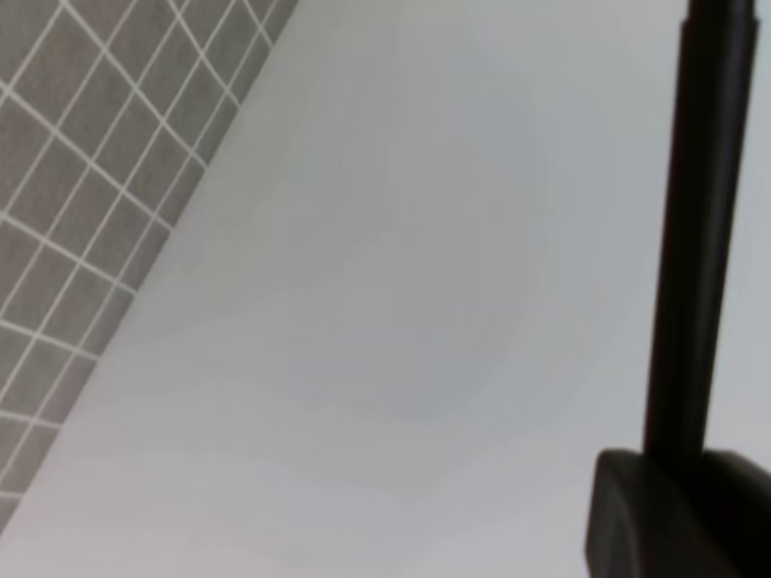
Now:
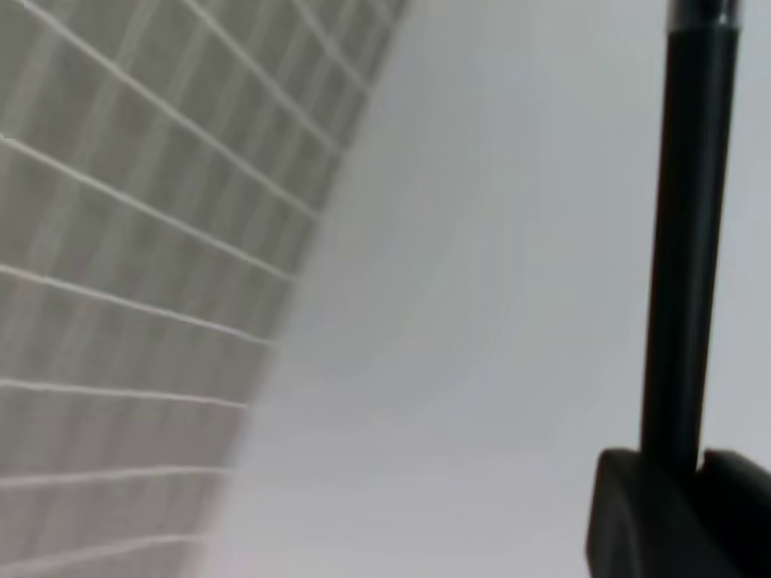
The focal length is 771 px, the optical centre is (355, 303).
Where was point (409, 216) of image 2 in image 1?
[251, 270]
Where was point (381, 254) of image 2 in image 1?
[219, 306]
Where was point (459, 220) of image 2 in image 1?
[301, 278]
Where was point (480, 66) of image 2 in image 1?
[333, 131]
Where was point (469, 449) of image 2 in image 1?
[292, 513]
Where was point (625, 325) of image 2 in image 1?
[453, 394]
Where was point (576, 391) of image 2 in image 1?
[402, 457]
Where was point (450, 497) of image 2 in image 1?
[268, 565]
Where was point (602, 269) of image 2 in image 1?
[435, 337]
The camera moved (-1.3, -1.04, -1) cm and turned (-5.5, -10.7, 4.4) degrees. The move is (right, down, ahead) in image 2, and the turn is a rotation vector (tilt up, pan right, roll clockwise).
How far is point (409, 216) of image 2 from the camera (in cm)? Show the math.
Match in image 1: (251, 270)
Lens distortion: small
Without the rotation = (251, 270) rotated by (5.5, 10.7, -4.4) degrees = (390, 198)
Parallax in x = 390 - 409 = -19 px
Pixels from centre = 390 - 355 = 35 px
Depth = (focal length * move right - pixels from centre * move ahead) / parallax = (771 * (-1.3) - 35 * (-1)) / (-19) = (-1002.3 - (-35)) / (-19) = -967.3 / (-19) = 50.9 cm
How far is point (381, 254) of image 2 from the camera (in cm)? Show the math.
Match in image 1: (219, 306)
Lens distortion: small
Without the rotation = (219, 306) rotated by (5.5, 10.7, -4.4) degrees = (362, 237)
Parallax in x = 362 - 381 = -19 px
Pixels from centre = 362 - 355 = 7 px
Depth = (focal length * move right - pixels from centre * move ahead) / parallax = (771 * (-1.3) - 7 * (-1)) / (-19) = (-1002.3 - (-7)) / (-19) = -995.3 / (-19) = 52.4 cm
